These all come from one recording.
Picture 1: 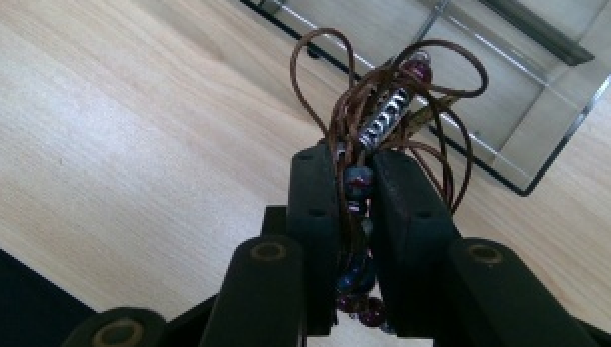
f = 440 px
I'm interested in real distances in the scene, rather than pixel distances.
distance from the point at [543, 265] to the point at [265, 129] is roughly 14.3 centimeters
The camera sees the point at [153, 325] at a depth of 6.0 centimeters.
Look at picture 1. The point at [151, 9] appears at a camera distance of 19.8 centimeters.
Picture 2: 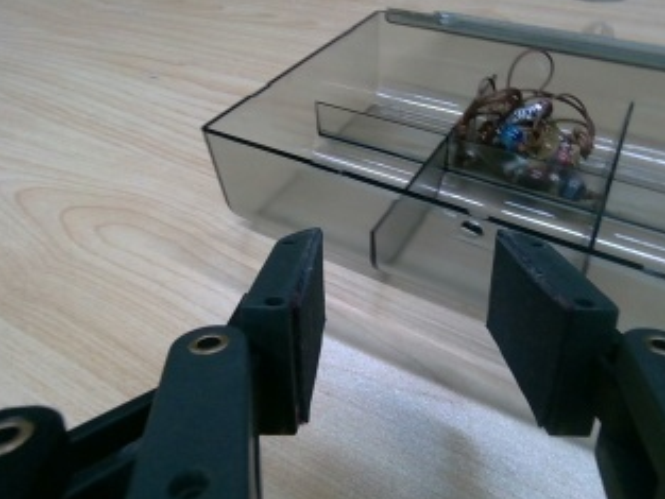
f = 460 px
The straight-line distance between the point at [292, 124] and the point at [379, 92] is 7.4 centimeters.
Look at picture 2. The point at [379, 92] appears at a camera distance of 24.3 centimeters.
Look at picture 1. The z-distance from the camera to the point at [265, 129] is 20.0 centimeters.
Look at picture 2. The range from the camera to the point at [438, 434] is 11.9 centimeters.
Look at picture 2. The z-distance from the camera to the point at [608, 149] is 19.8 centimeters.
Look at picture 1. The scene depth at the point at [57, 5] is 20.0 centimeters.
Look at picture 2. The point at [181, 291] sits 16.2 centimeters from the camera.
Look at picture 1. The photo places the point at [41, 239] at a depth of 21.1 centimeters.
